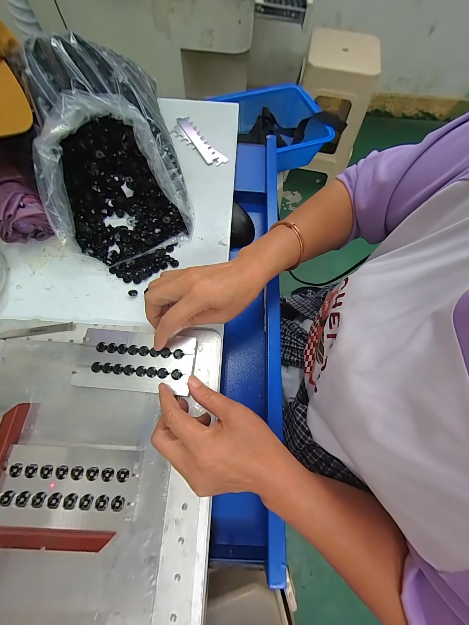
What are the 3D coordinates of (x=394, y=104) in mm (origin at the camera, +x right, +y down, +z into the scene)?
(1120, -1456, 1637)

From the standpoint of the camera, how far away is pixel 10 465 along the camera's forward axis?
0.218 m

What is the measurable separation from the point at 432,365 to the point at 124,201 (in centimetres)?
39.3

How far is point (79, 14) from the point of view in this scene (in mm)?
669

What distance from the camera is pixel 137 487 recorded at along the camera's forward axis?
0.721 ft

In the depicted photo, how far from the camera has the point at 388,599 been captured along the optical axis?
191mm

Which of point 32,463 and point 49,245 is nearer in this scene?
point 32,463

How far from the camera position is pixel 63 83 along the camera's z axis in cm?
29.7

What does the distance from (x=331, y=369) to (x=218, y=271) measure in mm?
144

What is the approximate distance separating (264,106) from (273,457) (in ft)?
3.068

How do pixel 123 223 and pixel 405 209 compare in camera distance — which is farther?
pixel 123 223

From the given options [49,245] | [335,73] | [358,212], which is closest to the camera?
[358,212]

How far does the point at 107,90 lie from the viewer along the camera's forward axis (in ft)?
0.965

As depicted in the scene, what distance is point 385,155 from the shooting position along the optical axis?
0.264 m

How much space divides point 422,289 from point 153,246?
29.5 cm

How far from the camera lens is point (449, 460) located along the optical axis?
0.438 feet

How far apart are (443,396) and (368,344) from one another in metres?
0.058

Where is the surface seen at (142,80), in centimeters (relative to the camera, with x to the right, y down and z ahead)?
(-13.8, -34.8, 35.1)

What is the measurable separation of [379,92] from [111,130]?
200.8 centimetres

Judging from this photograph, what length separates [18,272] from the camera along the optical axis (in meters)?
0.307

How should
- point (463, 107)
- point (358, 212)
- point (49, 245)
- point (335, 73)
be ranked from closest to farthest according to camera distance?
point (358, 212) → point (49, 245) → point (335, 73) → point (463, 107)

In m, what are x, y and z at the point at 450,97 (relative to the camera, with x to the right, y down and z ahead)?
(1.575, -1.566, 1.708)
